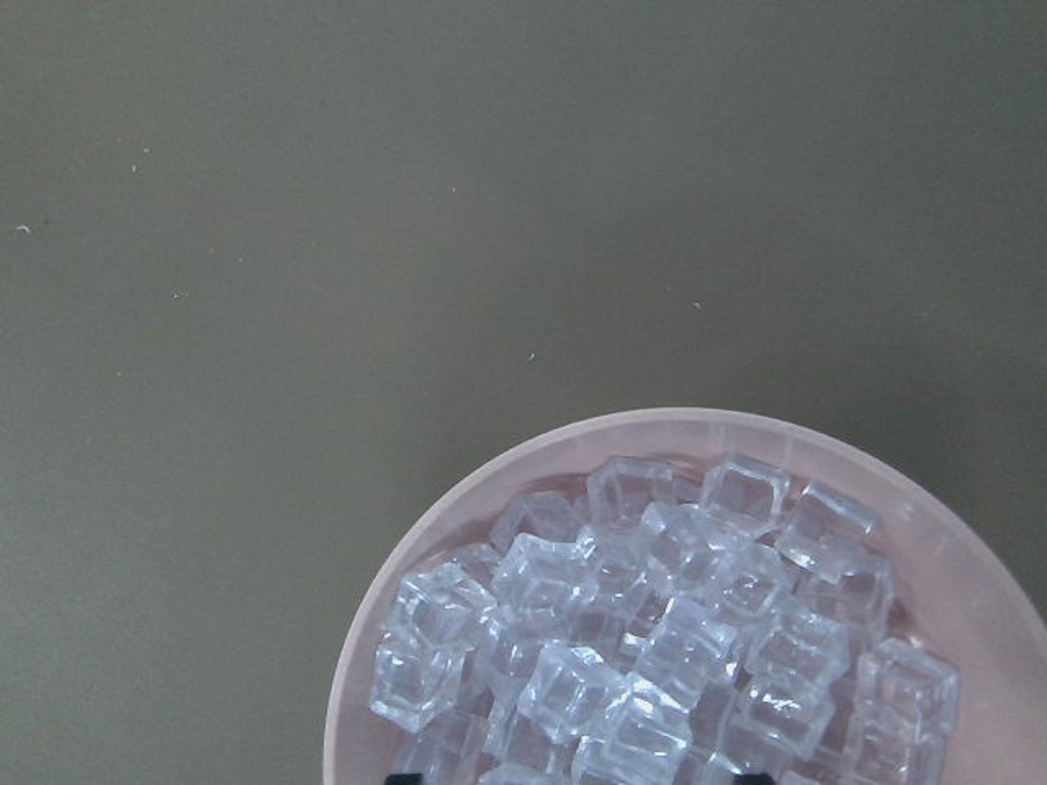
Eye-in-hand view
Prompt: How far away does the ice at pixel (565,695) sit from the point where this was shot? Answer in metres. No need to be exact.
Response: Roughly 0.23 meters from the viewpoint.

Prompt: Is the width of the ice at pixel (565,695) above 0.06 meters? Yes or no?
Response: no

